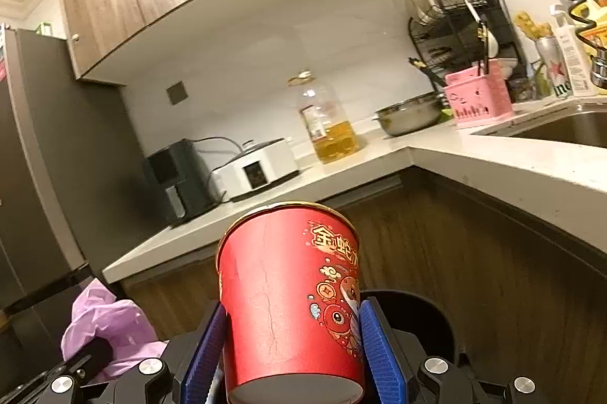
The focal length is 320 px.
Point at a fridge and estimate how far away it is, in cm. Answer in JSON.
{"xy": [57, 197], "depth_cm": 77.7}
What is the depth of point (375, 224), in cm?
77.5
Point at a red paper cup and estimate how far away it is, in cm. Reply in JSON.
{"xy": [286, 262], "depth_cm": 12.2}
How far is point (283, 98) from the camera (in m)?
1.222
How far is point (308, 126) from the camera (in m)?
1.047
